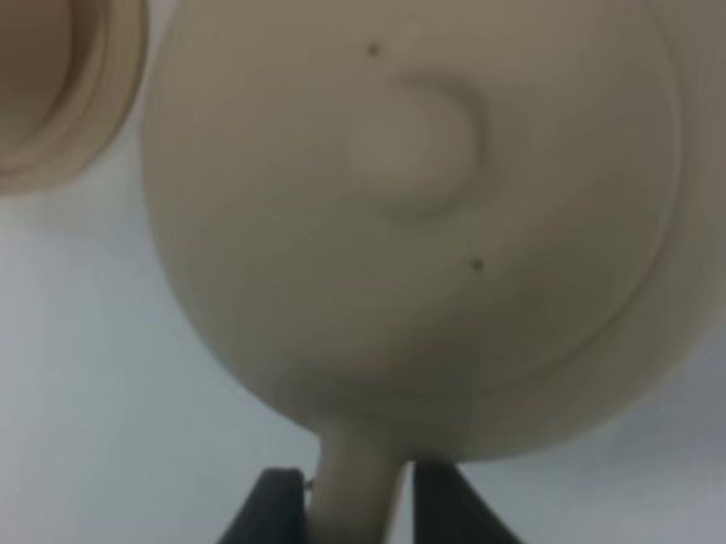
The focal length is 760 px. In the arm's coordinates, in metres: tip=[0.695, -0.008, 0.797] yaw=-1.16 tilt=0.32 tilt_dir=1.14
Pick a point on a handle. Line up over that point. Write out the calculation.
Handle: pixel (354, 497)
Where the gripper would land: (349, 502)
Gap right in the picture ≈ 0.001 m
Gap up in the picture ≈ 0.003 m
Picture right, in the arm's axes = (cos(yaw), sin(yaw)) = (cos(-1.16), sin(-1.16)) = (0.399, -0.917)
Picture up, in the arm's axes = (-sin(yaw), cos(yaw)) = (0.917, 0.399)
Move = gap right · picture right + gap up · picture up = 0.001 · (0.399, -0.917) + 0.003 · (0.917, 0.399) = (0.003, 0.000) m
Goal = tip + move = (0.695, -0.008) + (0.003, 0.000) = (0.698, -0.008) m
Distance to move = √(0.003² + 0.000²) = 0.003 m
Lined up before the move (within 0.02 m)? 0.003 < 0.02, so yes
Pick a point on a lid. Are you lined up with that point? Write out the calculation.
Lid: pixel (413, 196)
Where the gripper would land: (349, 502)
Gap right in the picture ≈ 0.009 m
Gap up in the picture ≈ 0.048 m
Picture right, in the arm's axes = (cos(yaw), sin(yaw)) = (cos(-1.16), sin(-1.16)) = (0.399, -0.917)
Picture up, in the arm's axes = (-sin(yaw), cos(yaw)) = (0.917, 0.399)
Move = gap right · picture right + gap up · picture up = 0.009 · (0.399, -0.917) + 0.048 · (0.917, 0.399) = (0.048, 0.011) m
Goal = tip + move = (0.695, -0.008) + (0.048, 0.011) = (0.743, 0.003) m
Distance to move = √(0.048² + 0.011²) = 0.049 m
Lined up (within 0.02 m)? 0.049 ≥ 0.02, so no
